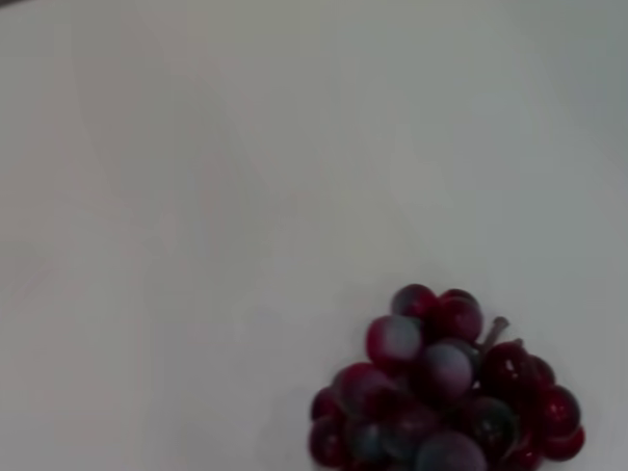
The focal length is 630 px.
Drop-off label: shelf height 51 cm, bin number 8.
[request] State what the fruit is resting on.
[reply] A plain grey surface
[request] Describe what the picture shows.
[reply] A cluster of shiny, dark red and purple grapes with a short stem sits near the bottom of the view on a smooth, otherwise mostly empty grey surface.
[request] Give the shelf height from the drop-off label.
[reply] 51 cm
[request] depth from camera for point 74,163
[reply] 33.7 centimeters or so.
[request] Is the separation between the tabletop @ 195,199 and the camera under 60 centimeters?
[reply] Yes
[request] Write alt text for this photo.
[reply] A bunch of dark red grapes on a plain pale grey surface.
